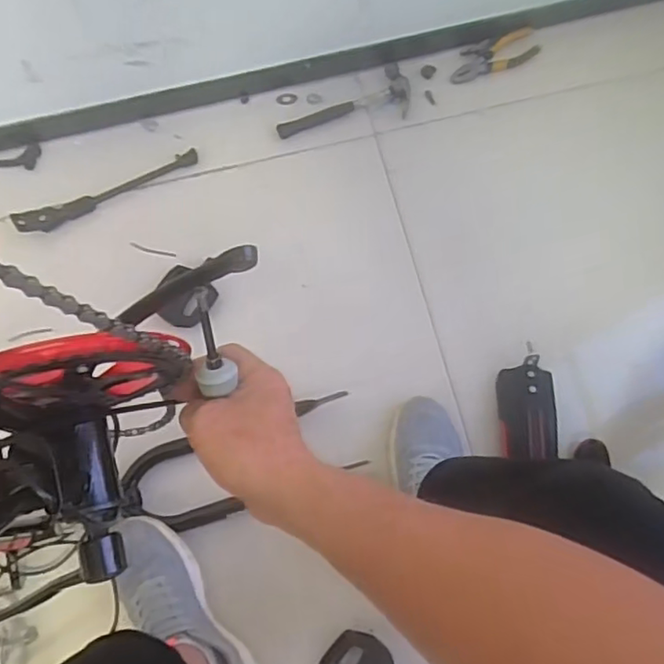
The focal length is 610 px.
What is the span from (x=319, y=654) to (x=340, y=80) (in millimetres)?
834

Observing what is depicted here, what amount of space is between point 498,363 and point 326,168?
0.40 m

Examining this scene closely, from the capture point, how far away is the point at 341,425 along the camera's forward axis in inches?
33.72

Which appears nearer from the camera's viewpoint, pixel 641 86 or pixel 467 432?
pixel 467 432

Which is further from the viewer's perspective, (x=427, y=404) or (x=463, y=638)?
(x=427, y=404)

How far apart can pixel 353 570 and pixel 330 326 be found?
23.23 inches

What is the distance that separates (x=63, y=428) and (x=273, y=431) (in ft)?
0.44

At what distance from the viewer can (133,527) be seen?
0.79m

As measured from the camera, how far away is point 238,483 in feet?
1.21

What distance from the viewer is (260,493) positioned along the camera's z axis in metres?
0.36

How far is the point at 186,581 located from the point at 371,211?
0.58 meters

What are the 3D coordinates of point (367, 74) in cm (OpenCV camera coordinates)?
(5.7, -41.2, 96.3)

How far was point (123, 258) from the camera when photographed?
3.008 feet

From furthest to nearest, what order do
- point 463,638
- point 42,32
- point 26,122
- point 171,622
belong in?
point 26,122
point 42,32
point 171,622
point 463,638

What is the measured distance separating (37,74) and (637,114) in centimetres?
94.3

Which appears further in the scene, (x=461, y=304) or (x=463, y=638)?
(x=461, y=304)

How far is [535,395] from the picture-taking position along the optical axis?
0.82m

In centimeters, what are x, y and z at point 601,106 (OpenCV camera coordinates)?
(45.7, -38.3, 102.4)

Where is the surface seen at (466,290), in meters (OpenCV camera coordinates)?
(0.199, -0.061, 0.897)

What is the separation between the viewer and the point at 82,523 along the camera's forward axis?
0.38 metres

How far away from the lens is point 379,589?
328 millimetres

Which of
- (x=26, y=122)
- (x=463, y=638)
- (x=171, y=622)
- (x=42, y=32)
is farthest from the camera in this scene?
(x=26, y=122)

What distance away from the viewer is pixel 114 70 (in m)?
0.86
